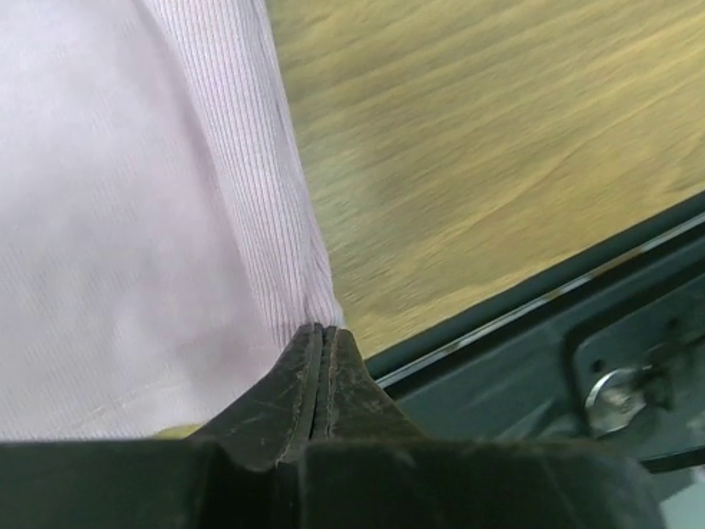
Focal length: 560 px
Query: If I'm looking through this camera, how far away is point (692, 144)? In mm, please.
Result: 227
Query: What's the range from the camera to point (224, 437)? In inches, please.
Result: 3.0
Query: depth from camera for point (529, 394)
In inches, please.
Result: 9.3
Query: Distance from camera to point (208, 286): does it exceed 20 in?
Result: nope
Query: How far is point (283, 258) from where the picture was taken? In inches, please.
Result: 6.2
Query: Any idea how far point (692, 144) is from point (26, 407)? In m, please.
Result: 0.261
